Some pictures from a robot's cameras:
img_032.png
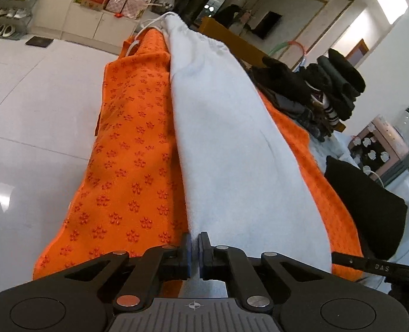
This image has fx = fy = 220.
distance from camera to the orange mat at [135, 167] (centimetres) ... 20.3
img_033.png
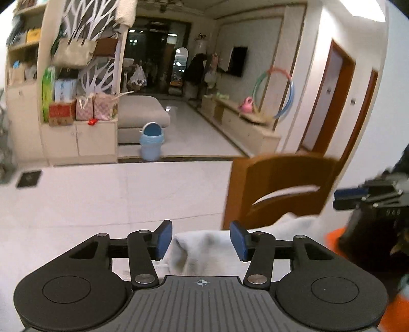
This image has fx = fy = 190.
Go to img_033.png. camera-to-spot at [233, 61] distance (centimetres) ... 336.6
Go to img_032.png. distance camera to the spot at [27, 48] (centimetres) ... 138.9
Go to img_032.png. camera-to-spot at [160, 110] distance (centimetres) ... 29.6
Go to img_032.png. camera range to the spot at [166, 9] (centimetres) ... 296.4
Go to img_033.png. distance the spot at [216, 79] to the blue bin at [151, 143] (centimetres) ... 302.3
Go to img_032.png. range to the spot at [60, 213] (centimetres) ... 83.0
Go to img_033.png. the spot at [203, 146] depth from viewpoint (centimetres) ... 255.2
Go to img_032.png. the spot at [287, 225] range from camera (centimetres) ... 23.9
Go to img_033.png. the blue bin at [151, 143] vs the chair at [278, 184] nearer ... chair
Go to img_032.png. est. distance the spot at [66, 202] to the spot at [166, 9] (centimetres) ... 345.2
